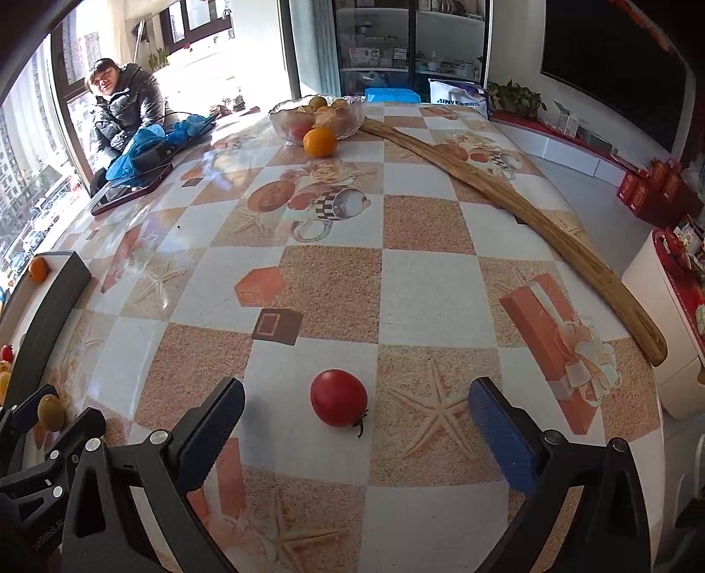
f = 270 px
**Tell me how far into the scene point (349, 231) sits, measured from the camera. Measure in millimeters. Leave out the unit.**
179

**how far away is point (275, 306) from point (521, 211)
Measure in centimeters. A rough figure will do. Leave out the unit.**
19

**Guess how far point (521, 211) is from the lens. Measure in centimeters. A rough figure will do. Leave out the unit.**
17

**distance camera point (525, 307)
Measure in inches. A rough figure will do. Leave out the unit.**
5

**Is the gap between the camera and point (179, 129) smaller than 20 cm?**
no

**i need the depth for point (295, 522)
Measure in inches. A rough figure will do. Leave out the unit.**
3

